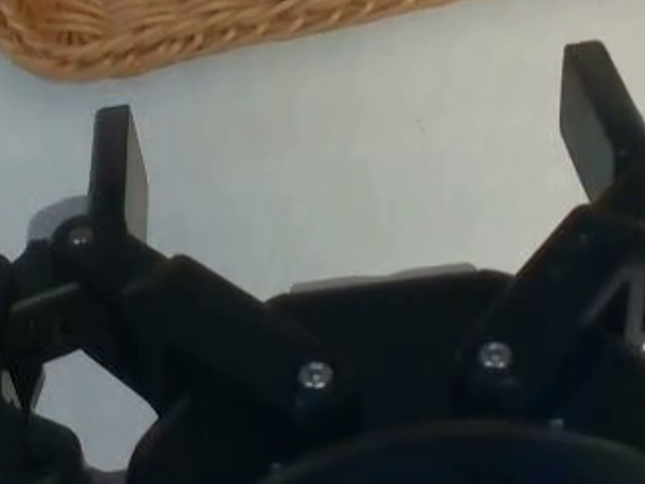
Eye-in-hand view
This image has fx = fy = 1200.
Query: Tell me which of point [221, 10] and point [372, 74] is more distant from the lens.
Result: point [372, 74]
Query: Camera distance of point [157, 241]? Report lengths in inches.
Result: 20.1 in
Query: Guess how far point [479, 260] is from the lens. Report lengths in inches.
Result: 20.6 in
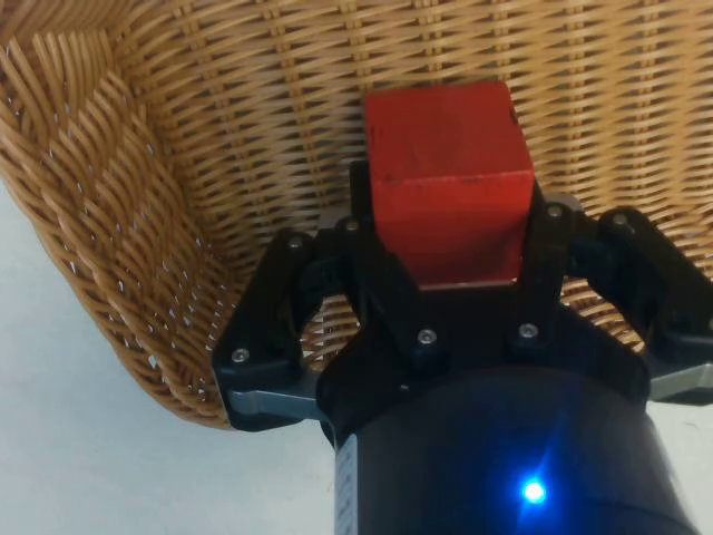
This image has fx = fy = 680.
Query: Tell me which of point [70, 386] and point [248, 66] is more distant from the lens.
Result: point [70, 386]
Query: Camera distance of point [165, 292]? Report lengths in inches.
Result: 10.1 in
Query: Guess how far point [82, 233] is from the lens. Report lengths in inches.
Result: 8.5 in
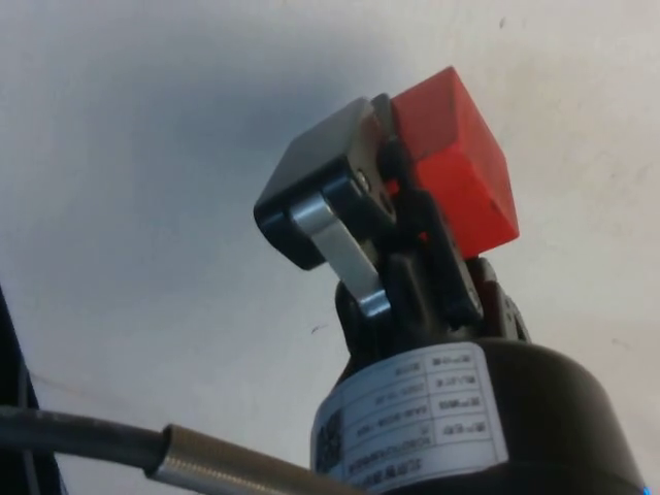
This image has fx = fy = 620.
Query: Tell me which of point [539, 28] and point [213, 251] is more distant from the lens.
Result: point [213, 251]
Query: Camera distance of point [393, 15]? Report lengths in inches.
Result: 12.1 in
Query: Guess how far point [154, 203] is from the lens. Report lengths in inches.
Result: 15.2 in
